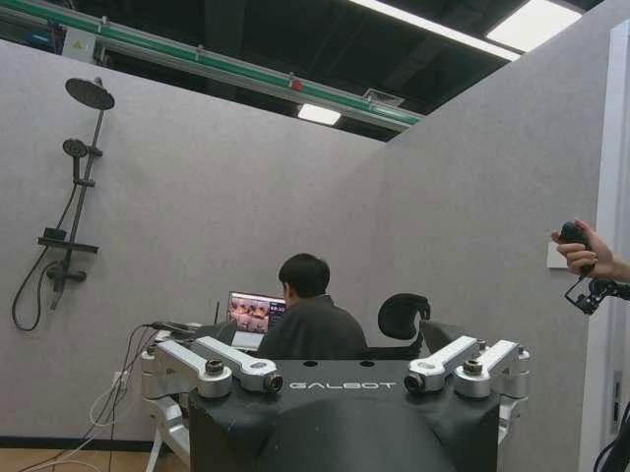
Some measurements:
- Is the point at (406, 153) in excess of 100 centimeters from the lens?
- Yes
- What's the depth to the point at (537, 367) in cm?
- 124 centimeters
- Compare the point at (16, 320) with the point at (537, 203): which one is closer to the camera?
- The point at (537, 203)
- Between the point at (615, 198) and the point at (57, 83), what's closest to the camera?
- The point at (615, 198)
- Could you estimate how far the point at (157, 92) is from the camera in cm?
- 236 centimeters
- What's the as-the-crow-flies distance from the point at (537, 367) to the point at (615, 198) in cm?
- 57 centimeters
